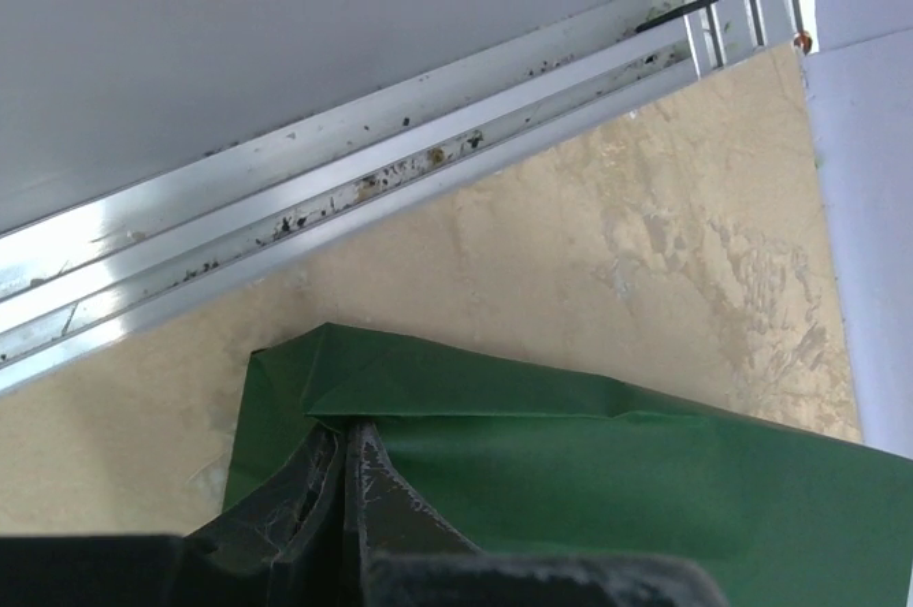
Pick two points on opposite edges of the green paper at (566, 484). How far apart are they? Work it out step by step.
Physical span ≈ 24.2 cm
Edge pixels: (242, 398), (910, 577)
Apparent span = √((910 − 242)² + (577 − 398)²) = 692 px
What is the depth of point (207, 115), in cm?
23.0
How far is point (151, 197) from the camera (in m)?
0.225
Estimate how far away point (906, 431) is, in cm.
34.0
